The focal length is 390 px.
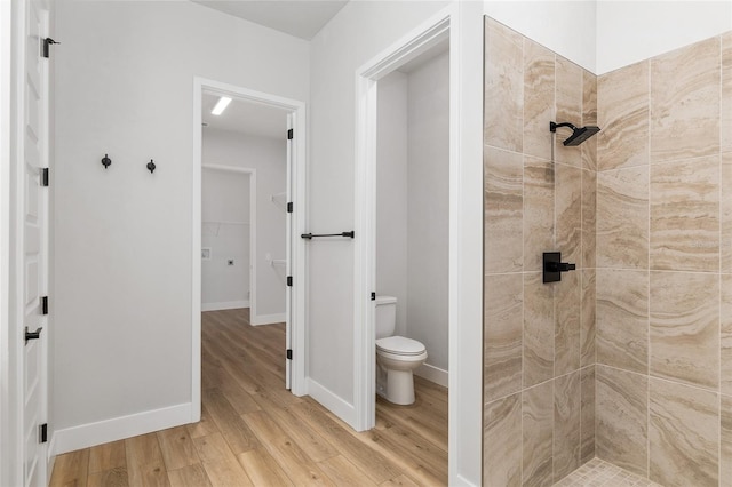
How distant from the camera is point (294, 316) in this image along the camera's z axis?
297 cm

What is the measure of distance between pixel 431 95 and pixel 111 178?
2.43 metres

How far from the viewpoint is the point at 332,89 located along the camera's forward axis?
271 cm

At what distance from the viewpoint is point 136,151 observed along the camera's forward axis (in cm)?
232

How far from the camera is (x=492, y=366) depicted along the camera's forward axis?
64.1 inches

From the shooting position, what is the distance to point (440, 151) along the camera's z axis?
10.4 ft

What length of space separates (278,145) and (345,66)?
11.3 feet

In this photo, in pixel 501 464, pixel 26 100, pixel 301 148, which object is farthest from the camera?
pixel 301 148

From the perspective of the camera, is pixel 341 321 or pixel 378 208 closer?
pixel 341 321

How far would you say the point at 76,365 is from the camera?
2.14 m

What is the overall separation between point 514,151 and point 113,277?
226 cm

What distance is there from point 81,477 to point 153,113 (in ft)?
6.51

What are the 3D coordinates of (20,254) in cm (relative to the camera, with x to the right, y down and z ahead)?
(-110, 3, 124)

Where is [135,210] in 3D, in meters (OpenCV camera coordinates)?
(-1.37, -0.19, 2.32)

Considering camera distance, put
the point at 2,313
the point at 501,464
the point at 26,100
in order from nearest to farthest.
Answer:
the point at 2,313 → the point at 26,100 → the point at 501,464

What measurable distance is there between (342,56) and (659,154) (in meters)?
1.91

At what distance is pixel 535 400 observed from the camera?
1.79 metres

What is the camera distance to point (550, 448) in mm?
1854

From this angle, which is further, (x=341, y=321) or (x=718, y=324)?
(x=341, y=321)

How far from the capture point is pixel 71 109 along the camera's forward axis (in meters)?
2.13

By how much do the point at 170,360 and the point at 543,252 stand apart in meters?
2.24

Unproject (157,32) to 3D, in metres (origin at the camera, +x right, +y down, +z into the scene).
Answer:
(-1.28, -1.29, 2.39)
